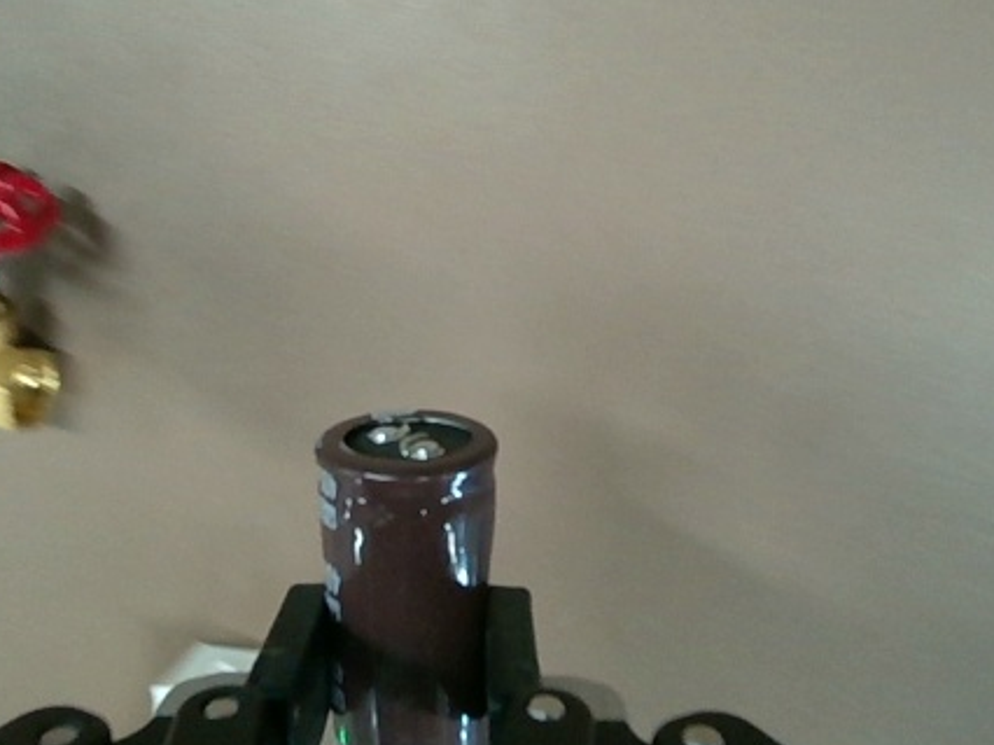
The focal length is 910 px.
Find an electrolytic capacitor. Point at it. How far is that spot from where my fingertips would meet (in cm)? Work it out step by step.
Where the fingertips would meet: pixel (405, 670), depth ≈ 16.4 cm
Electrolytic capacitor: pixel (411, 475), depth ≈ 13.8 cm
Forward = object depth - fingertip depth = 13.8 - 16.4 = -2.6 cm
Right of the fingertips ≈ 0.3 cm
Down from the fingertips ≈ -4.0 cm
Distance = sqrt(forward^2 + right^2 + down^2) = sqrt((-2.6)^2 + 0.3^2 + (-4.0)^2) = 4.8 cm
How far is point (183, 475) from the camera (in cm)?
27.4
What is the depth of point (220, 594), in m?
0.28
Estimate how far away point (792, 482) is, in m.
0.25
